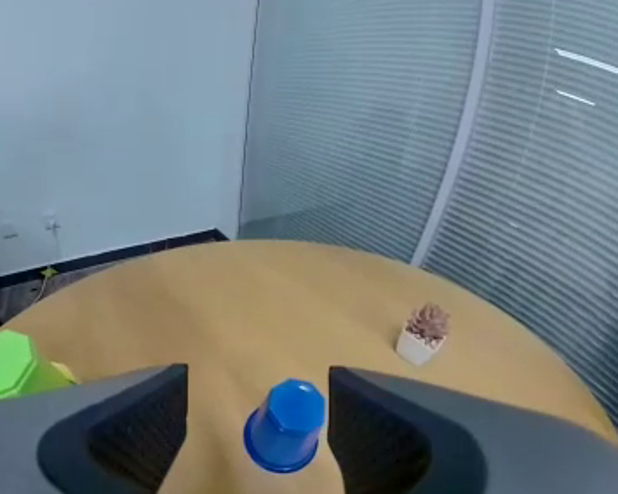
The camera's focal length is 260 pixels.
What depth would a depth sensor at the camera report for the surface at (216, 322)? I need it in cm. Round it.
=> 34 centimeters.
What depth would a depth sensor at the camera report for the surface at (195, 247)? I need it in cm. Round it.
=> 48 centimeters.
What depth would a depth sensor at the camera report for the surface at (378, 387)? I need it in cm. Round it.
=> 8 centimeters.
What depth would a depth sensor at the camera report for the surface at (359, 68)? I need it in cm. Round it.
=> 83 centimeters.
What depth would a depth sensor at the camera report for the surface at (326, 80)? I need it in cm. Round it.
=> 94 centimeters.
What depth would a depth sensor at the camera report for the surface at (427, 119)? I need it in cm. Round it.
=> 74 centimeters.
The surface at (155, 28) is how far from the camera? I need it in cm. Round it.
=> 92 centimeters.
What's the distance between the surface at (195, 247) and the surface at (216, 322)? I need it in cm. Round it.
=> 20 centimeters.
